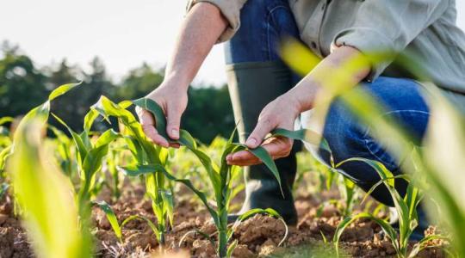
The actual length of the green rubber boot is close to 0.38 meters.
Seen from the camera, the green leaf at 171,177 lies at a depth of 1.51 meters.
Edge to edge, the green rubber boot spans 0.13 meters.
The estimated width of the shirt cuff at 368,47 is 0.11 meters.
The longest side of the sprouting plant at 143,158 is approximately 0.29 meters.
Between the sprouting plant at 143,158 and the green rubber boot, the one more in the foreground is the sprouting plant.
